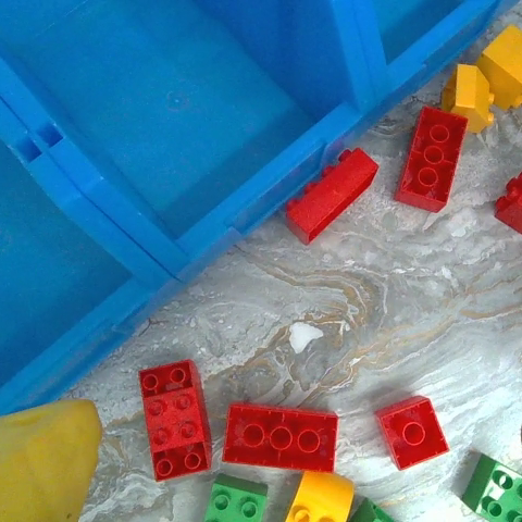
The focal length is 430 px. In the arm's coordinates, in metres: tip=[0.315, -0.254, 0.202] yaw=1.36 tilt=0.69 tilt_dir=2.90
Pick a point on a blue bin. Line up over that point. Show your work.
Blue bin: pixel (48, 294)
Going straight down, the gripper lands at: (303, 385)
Gap right in the image ≈ -0.167 m
Gap up in the image ≈ 0.057 m
Image right, in the arm's axes = (cos(yaw), sin(yaw)) = (cos(1.36), sin(1.36)) = (0.209, 0.978)
Image up, in the arm's axes = (-sin(yaw), cos(yaw)) = (-0.978, 0.209)
Move = gap right · image right + gap up · image up = -0.167 · (0.209, 0.978) + 0.057 · (-0.978, 0.209) = (-0.091, -0.151) m
New position = tip + move = (0.315, -0.254) + (-0.091, -0.151) = (0.224, -0.405) m
Distance to move = √((-0.091)² + (-0.151)²) = 0.176 m
Lined up before the move (within 0.02 m)? 0.176 ≥ 0.02, so no
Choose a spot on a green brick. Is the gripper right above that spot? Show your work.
Green brick: pixel (499, 494)
Going straight down, the gripper lands at: (303, 385)
Gap right in the image ≈ 0.113 m
Gap up in the image ≈ -0.061 m
Image right, in the arm's axes = (cos(yaw), sin(yaw)) = (cos(1.36), sin(1.36)) = (0.209, 0.978)
Image up, in the arm's axes = (-sin(yaw), cos(yaw)) = (-0.978, 0.209)
Move = gap right · image right + gap up · image up = 0.113 · (0.209, 0.978) + (-0.061) · (-0.978, 0.209) = (0.083, 0.098) m
New position = tip + move = (0.315, -0.254) + (0.083, 0.098) = (0.398, -0.156) m
Distance to move = √(0.083² + 0.098²) = 0.128 m
Lined up (within 0.02 m)? 0.128 ≥ 0.02, so no
